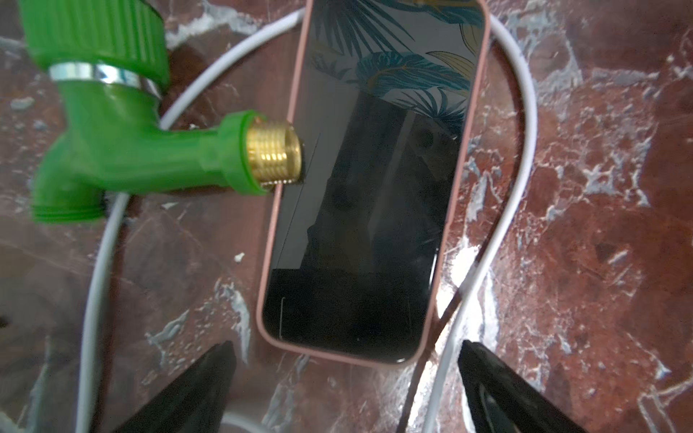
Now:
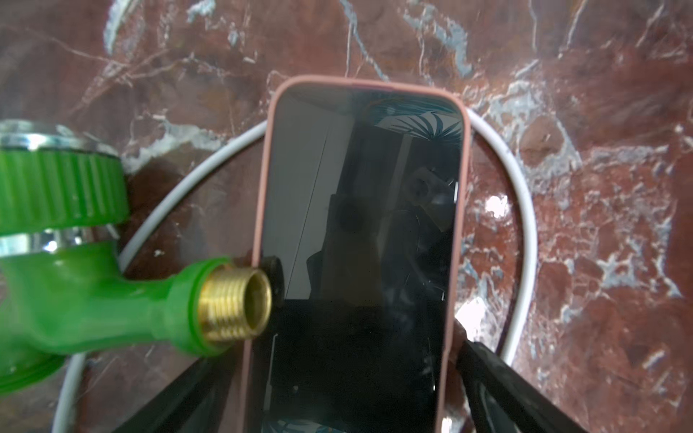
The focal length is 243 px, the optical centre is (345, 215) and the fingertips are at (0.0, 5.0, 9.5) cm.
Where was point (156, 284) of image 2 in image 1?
[203, 132]
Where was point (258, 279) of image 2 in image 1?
[292, 140]
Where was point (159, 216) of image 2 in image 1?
[196, 91]
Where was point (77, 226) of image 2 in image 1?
[131, 69]
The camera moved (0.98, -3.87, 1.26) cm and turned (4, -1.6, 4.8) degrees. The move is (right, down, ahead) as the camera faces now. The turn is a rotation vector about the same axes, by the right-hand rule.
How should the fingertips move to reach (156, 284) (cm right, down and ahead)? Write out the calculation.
Match in image 1: (203, 132)
Lens distortion: small, but non-square pixels can throw off triangulation
Depth by eye ≈ 7.8 cm
Right of the camera = (x - centre x) * depth / focal length = (156 - 345) * 7.8 / 243 = -6.1 cm
Down from the camera = (y - centre y) * depth / focal length = (284 - 215) * 7.8 / 243 = 2.2 cm
Offset = (right, down, depth) - fingertips = (-6.1, 2.2, 7.8) - (0.0, 5.0, 9.5) = (-6.1, -2.8, -1.7) cm
Between the fingers? no
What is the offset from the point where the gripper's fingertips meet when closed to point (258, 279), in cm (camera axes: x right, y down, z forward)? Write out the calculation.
Match in image 1: (292, 140)
Lens distortion: small, but non-square pixels can throw off triangulation
Depth by eye ≈ 8.0 cm
Right of the camera = (x - centre x) * depth / focal length = (258 - 345) * 8.0 / 243 = -2.9 cm
Down from the camera = (y - centre y) * depth / focal length = (279 - 215) * 8.0 / 243 = 2.1 cm
Offset = (right, down, depth) - fingertips = (-2.9, 2.1, 8.0) - (0.0, 5.0, 9.5) = (-2.9, -2.9, -1.5) cm
Between the fingers? no
